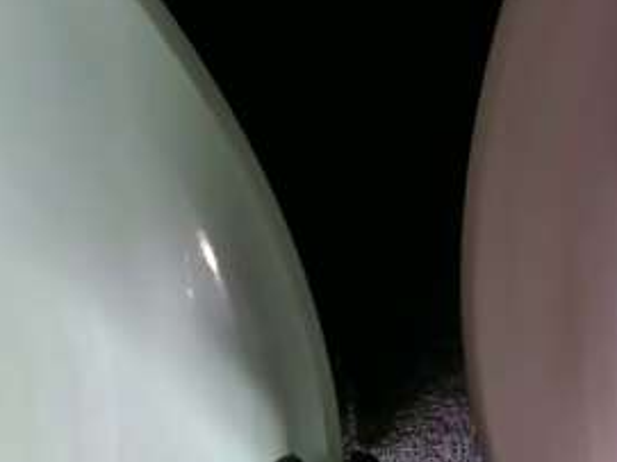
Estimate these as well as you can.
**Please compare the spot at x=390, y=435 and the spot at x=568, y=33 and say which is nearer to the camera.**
The spot at x=568, y=33 is nearer.

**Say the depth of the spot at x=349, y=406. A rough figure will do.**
Roughly 10 centimetres.

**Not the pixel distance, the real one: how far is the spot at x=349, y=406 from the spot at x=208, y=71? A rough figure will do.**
Around 5 centimetres, point to point.

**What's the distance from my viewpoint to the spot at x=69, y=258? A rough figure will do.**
Depth: 10 centimetres.

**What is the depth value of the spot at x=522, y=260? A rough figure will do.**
Around 9 centimetres.

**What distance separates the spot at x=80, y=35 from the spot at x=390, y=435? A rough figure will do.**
Looks like 7 centimetres.

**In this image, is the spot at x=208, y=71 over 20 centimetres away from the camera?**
no

